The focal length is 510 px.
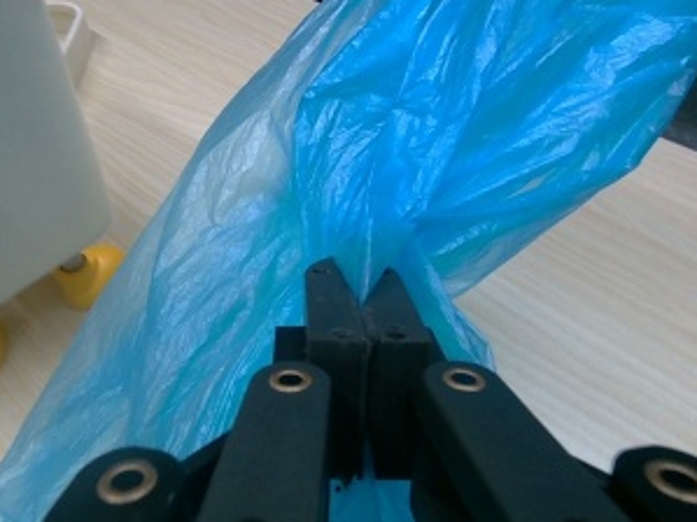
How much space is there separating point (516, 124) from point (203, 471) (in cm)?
10.9

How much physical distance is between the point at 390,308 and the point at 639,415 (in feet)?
0.816

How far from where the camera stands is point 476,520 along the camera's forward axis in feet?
0.181

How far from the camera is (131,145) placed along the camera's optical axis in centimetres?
40.0

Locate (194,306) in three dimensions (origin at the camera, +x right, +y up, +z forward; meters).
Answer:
(-0.047, -0.014, 0.151)

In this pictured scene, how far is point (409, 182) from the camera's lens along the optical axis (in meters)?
0.124

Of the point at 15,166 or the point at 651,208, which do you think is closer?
the point at 15,166

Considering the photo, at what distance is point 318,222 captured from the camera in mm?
131

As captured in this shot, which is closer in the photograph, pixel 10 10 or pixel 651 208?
pixel 10 10

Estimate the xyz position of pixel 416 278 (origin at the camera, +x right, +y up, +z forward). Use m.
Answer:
(0.014, -0.004, 0.112)

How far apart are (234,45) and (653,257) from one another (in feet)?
1.374

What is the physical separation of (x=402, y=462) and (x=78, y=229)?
206mm

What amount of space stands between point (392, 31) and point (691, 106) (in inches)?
72.79

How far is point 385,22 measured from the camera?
0.487ft

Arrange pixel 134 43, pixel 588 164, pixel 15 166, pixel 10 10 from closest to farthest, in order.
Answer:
1. pixel 588 164
2. pixel 10 10
3. pixel 15 166
4. pixel 134 43

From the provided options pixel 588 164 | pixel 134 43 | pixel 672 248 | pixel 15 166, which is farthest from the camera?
pixel 134 43

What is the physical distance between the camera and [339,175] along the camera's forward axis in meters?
0.134

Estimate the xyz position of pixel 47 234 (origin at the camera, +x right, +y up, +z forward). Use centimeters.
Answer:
(-13.6, 1.2, 21.6)

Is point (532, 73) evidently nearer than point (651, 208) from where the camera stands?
Yes

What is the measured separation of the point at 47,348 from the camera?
0.278m

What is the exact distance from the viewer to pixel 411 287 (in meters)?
0.112

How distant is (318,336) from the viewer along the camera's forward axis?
3.16 inches

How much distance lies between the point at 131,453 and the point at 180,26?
0.571m
